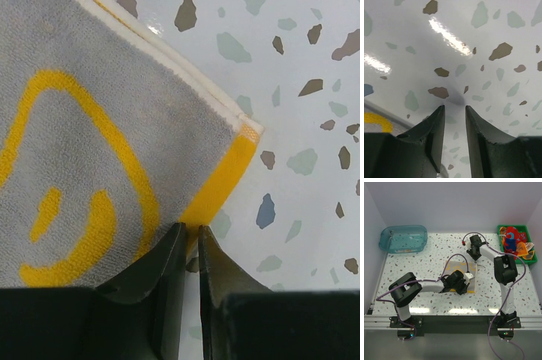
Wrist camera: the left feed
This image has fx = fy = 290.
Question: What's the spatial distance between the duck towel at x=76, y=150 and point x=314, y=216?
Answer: about 13.6 cm

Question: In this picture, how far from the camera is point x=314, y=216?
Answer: about 16.8 cm

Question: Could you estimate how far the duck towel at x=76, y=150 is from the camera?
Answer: about 14.0 cm

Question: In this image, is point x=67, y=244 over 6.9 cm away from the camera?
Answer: yes

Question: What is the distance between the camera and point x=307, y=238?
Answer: about 16.8 cm

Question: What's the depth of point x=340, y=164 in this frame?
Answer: about 17.0 cm

